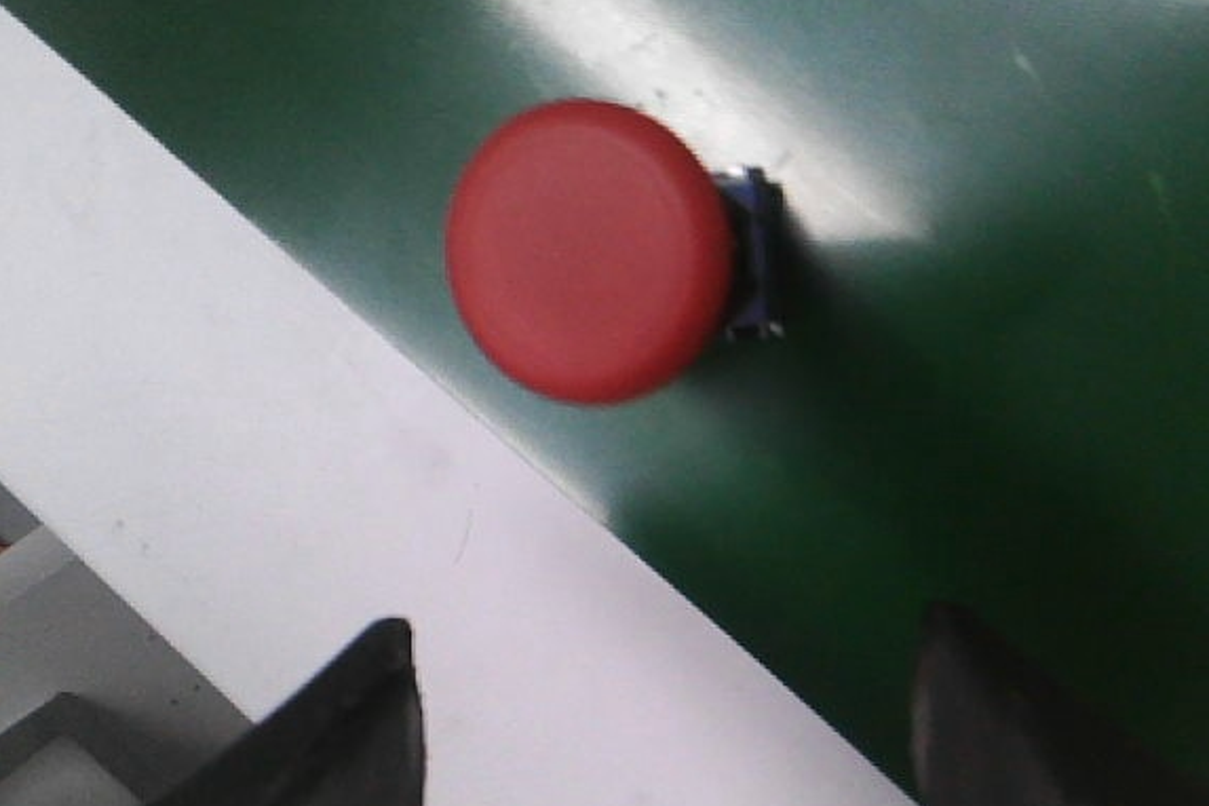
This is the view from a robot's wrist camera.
1. the red button how wide
Use centimetres.
Probably around 3.9 cm.
